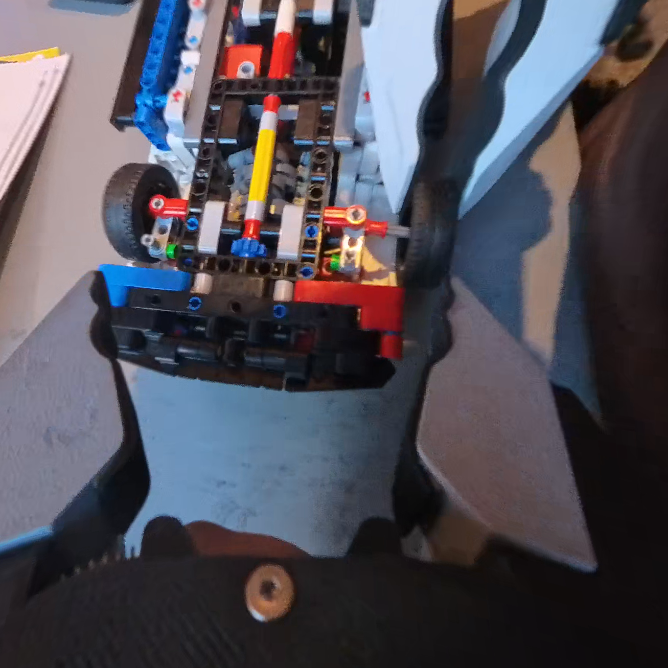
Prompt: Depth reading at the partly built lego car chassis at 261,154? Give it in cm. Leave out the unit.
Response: 15.9

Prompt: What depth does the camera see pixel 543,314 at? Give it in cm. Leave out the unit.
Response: 19.9

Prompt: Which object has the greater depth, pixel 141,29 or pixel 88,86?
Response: pixel 88,86

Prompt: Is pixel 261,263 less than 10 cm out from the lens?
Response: no

